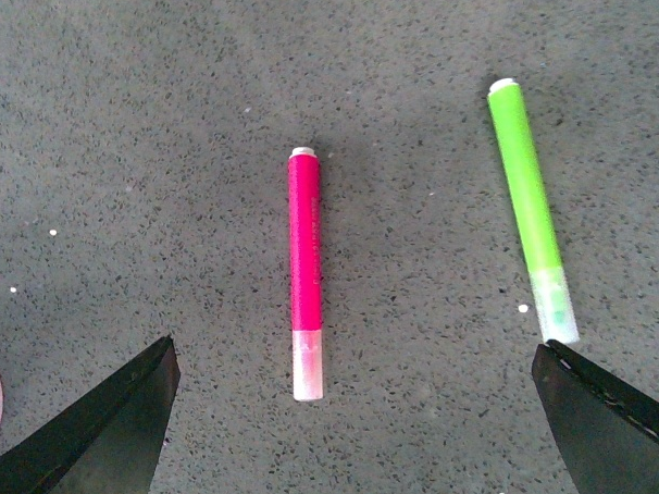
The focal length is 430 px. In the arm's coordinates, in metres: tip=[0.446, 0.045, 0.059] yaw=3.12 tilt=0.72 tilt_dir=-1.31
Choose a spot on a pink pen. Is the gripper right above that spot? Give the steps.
Pink pen: pixel (305, 172)
Going straight down, the gripper lands at: (384, 338)
Error right in the picture ≈ -0.039 m
Error up in the picture ≈ 0.085 m
Picture right, in the arm's axes = (cos(yaw), sin(yaw)) = (cos(3.12), sin(3.12)) = (-1.000, 0.022)
Picture up, in the arm's axes = (-sin(yaw), cos(yaw)) = (-0.022, -1.000)
Move = error right × picture right + error up × picture up = -0.039 × (-1.000, 0.022) + 0.085 × (-0.022, -1.000) = (0.037, -0.086) m
Target = tip + move = (0.446, 0.045) + (0.037, -0.086) = (0.483, -0.041) m
Distance to move = √(0.037² + (-0.086)²) = 0.094 m
Lined up (within 0.02 m)? 0.094 ≥ 0.02, so no
